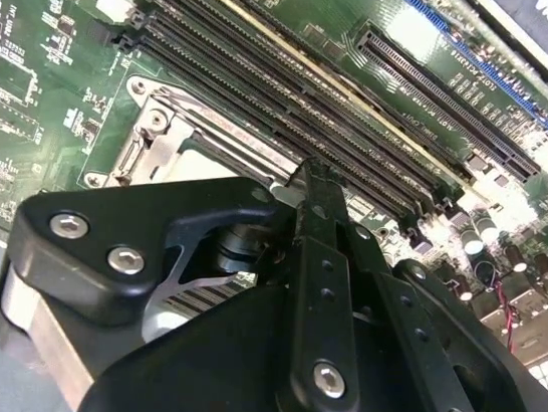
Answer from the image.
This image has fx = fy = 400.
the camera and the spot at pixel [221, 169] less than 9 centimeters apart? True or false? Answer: false
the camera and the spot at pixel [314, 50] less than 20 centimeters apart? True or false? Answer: true
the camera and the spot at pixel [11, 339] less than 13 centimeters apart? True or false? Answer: true
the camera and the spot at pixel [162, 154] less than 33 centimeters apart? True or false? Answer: true
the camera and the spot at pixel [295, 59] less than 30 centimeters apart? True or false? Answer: true
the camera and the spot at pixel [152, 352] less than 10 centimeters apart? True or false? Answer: true
